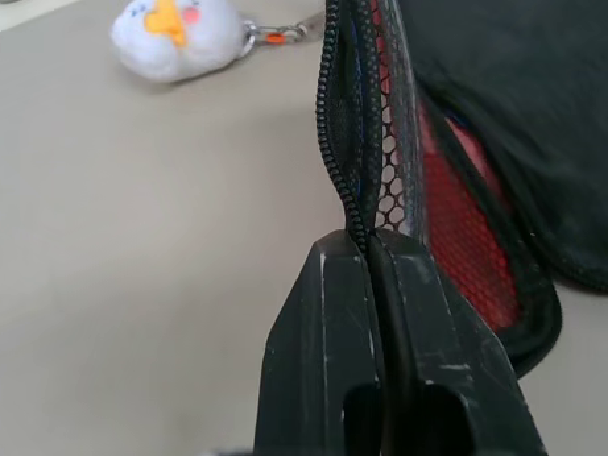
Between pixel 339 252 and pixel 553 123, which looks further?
pixel 553 123

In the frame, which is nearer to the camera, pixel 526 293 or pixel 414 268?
pixel 414 268

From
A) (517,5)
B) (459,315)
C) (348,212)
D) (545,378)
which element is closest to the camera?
(459,315)

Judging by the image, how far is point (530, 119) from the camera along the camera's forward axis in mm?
210

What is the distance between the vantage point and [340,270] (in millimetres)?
74

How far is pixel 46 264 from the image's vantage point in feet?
0.810

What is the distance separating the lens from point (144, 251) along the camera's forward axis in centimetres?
23.2

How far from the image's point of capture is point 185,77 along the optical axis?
0.287 m

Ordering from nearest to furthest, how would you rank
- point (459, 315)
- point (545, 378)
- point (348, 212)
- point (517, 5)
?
point (459, 315) < point (348, 212) < point (545, 378) < point (517, 5)

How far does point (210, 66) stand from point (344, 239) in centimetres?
22.4

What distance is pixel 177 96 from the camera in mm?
284

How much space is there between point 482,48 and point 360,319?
0.686ft

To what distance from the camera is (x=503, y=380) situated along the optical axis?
62mm

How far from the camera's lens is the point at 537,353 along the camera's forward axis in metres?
0.168

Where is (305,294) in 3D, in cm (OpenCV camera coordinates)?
(0.0, 0.9, 7.2)

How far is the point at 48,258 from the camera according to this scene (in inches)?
9.79

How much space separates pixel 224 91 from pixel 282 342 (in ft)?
0.748

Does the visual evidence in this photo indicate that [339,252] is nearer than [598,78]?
Yes

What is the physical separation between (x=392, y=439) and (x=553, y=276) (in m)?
0.137

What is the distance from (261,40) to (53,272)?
0.528ft

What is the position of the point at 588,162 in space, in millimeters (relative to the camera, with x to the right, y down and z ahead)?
(108, -25, 194)

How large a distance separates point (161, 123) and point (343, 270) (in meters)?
0.227

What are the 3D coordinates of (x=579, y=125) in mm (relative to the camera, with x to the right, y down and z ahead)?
(110, -41, 203)
